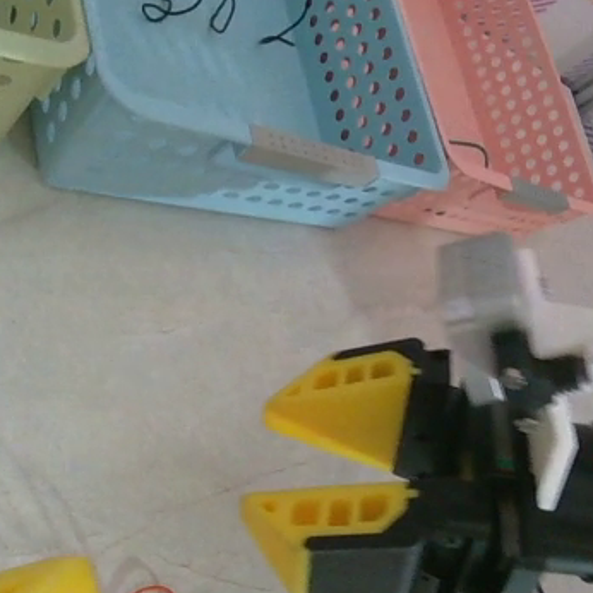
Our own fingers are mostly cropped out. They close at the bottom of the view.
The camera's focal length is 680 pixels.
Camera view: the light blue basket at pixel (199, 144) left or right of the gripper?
left
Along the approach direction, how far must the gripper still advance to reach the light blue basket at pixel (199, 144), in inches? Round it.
9
